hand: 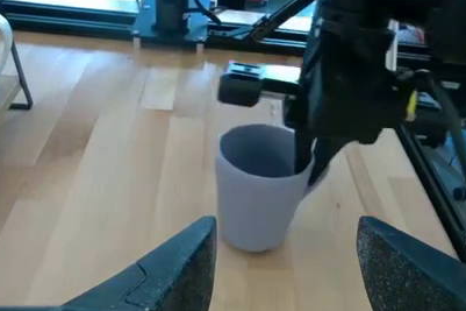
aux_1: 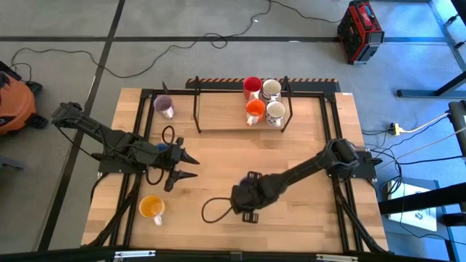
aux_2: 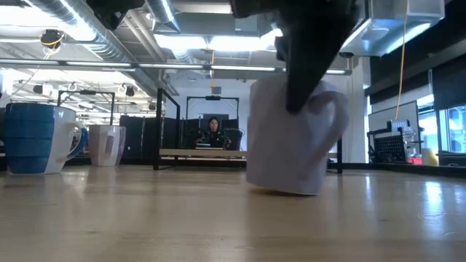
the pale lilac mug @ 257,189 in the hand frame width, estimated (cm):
8
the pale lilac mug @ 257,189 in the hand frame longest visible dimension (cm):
12
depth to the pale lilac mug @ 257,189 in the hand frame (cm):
31
